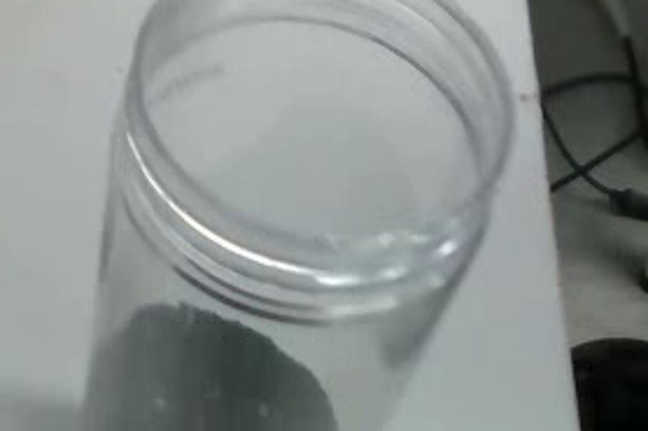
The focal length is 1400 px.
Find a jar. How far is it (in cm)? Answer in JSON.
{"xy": [266, 306], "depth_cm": 21.7}
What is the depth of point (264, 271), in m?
0.211
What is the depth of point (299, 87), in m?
0.220
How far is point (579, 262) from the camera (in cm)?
111.9
